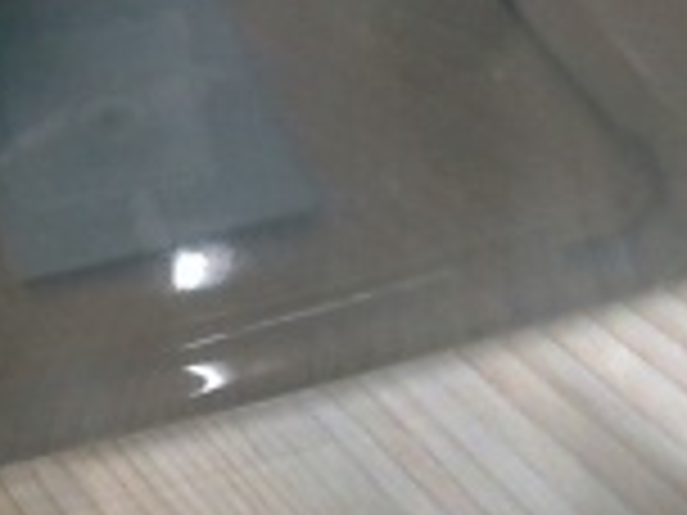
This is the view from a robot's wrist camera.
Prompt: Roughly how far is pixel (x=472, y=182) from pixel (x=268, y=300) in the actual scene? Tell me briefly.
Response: Around 4.3 cm, point to point.

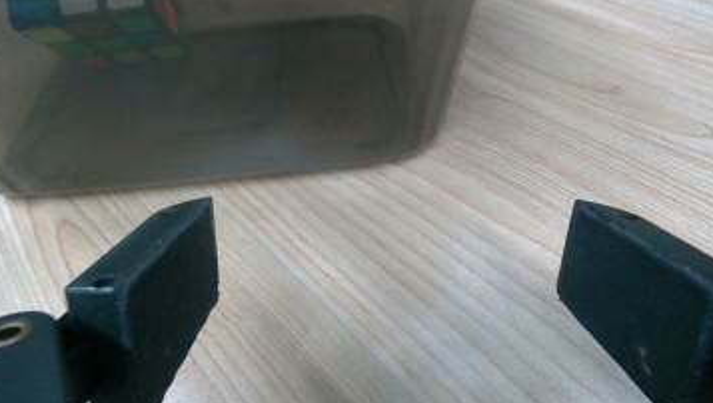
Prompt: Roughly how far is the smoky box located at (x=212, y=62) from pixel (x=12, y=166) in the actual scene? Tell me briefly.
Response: Around 9.1 cm, point to point.

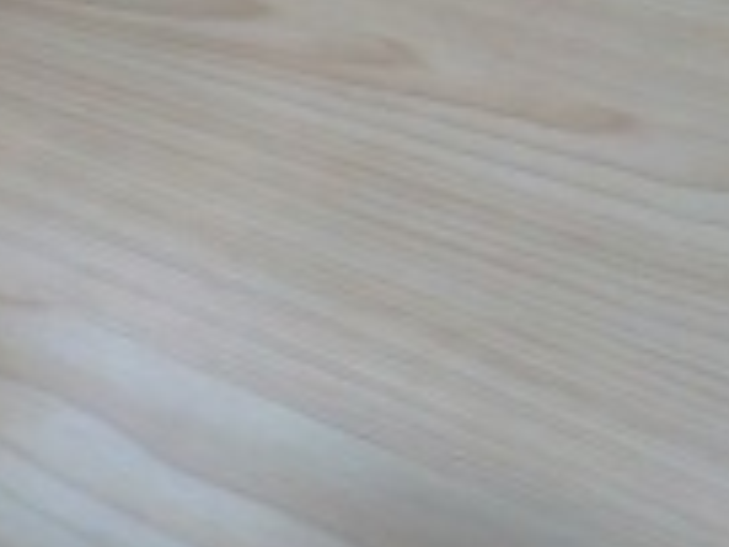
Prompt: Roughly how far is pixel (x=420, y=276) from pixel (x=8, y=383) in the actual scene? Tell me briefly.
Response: Around 8.0 cm, point to point.

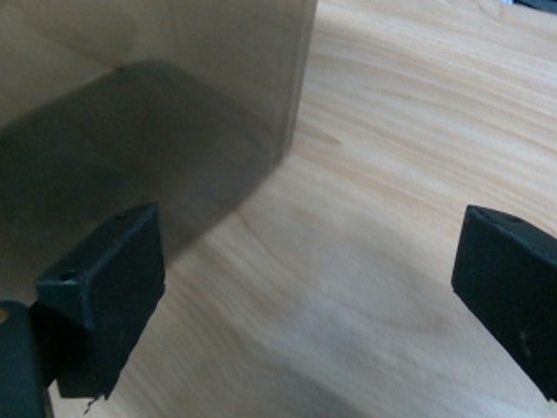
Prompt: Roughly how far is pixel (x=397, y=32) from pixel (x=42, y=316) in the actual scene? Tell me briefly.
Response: Around 25.4 cm, point to point.

